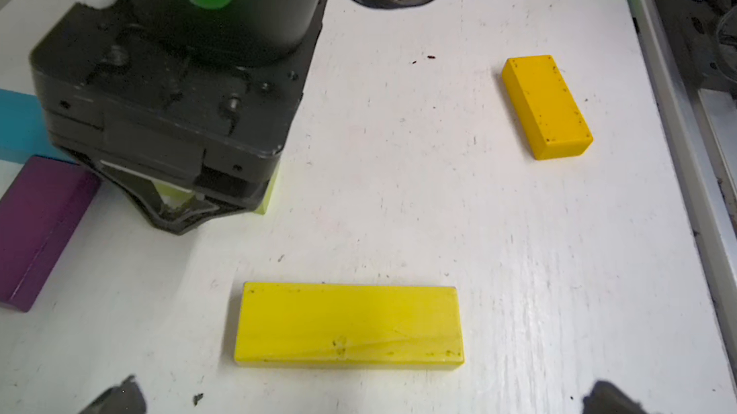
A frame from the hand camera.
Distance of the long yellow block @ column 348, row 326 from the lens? 18.2 cm
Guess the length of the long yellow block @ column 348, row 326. 9.0 cm
